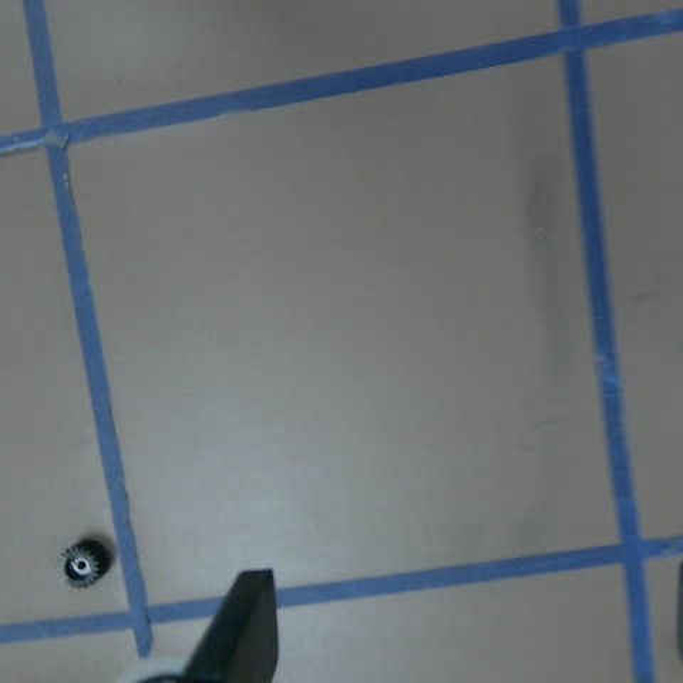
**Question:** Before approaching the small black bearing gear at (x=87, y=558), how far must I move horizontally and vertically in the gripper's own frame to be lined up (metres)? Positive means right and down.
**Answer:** -0.203, 0.088

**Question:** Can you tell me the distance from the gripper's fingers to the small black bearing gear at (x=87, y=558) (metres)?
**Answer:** 0.300

